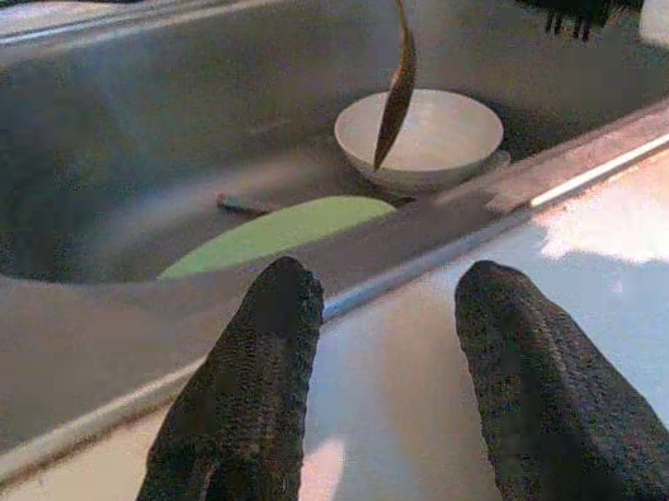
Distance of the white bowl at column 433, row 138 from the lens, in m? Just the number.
0.504
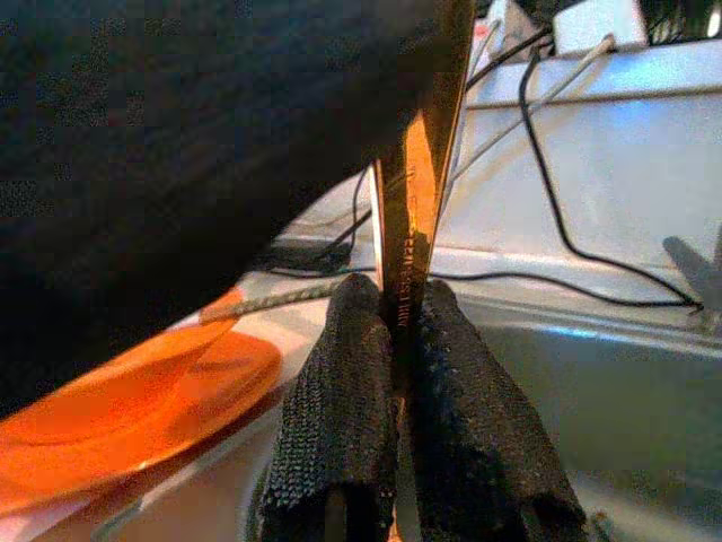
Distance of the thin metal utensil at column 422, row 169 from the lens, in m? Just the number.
0.078
